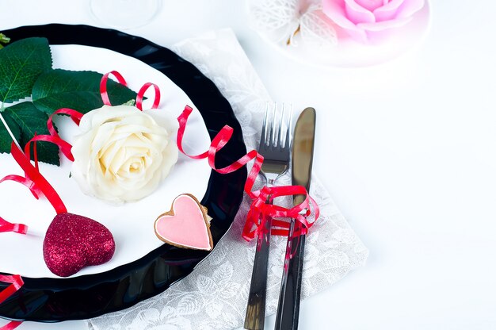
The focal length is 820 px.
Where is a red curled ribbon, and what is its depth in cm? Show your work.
Position in the image: (256, 196)
Edge pixels: (178, 117), (305, 232)
Size in pixels = √((305 - 178)² + (232 - 117)²) = 171 px
Real size ≈ 14.6 cm
Distance = focal length × real size / size in pixels = 820 × 14.6 / 171 = 70.0 cm
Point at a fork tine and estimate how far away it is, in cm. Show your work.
Position in the image: (265, 128)
Edge pixels: (261, 146), (267, 102)
Size in pixels = √((267 - 261)² + (146 - 102)²) = 44 px
Real size ≈ 4.0 cm
Distance = focal length × real size / size in pixels = 820 × 4.0 / 44 = 74.5 cm
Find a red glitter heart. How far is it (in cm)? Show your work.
Position in the image: (76, 244)
Edge pixels: (43, 250), (112, 238)
Size in pixels = √((112 - 43)² + (250 - 238)²) = 70 px
Real size ≈ 5.4 cm
Distance = focal length × real size / size in pixels = 820 × 5.4 / 70 = 63.3 cm
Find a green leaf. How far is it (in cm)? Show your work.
Position in the image: (75, 91)
Edge pixels: (32, 90), (135, 93)
Size in pixels = √((135 - 32)² + (93 - 90)²) = 103 px
Real size ≈ 9.1 cm
Distance = focal length × real size / size in pixels = 820 × 9.1 / 103 = 72.4 cm
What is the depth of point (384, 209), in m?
0.733
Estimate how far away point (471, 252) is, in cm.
71.4
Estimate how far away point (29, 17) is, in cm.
83.8
